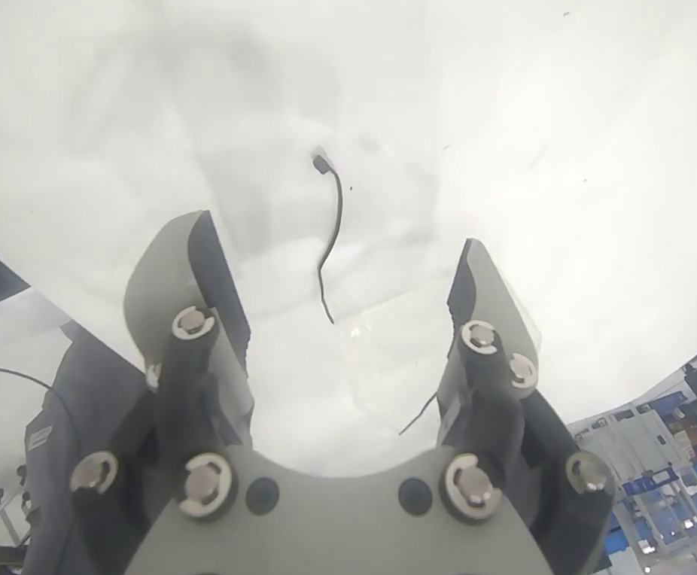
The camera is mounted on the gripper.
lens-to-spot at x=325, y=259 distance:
16.1 cm
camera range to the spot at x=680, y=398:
531.8 cm
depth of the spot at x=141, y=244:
13.1 cm
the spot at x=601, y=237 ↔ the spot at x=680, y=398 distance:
724.1 cm
